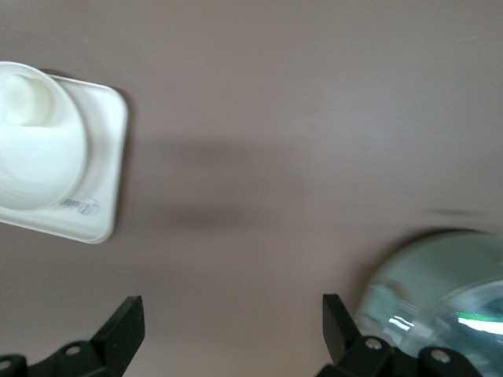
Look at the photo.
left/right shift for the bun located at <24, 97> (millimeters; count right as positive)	-298
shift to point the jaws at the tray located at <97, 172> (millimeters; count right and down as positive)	[-203, -54]
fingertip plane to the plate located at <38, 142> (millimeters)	275
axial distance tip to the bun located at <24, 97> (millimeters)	269
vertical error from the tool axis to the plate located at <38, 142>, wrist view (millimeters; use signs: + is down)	-95
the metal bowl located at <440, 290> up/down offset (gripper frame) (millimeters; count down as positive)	52
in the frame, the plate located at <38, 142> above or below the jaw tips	above
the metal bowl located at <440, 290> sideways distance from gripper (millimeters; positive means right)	192
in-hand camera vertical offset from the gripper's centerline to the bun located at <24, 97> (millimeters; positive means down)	-155
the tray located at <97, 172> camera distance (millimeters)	421
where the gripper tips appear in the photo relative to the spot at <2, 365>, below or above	above
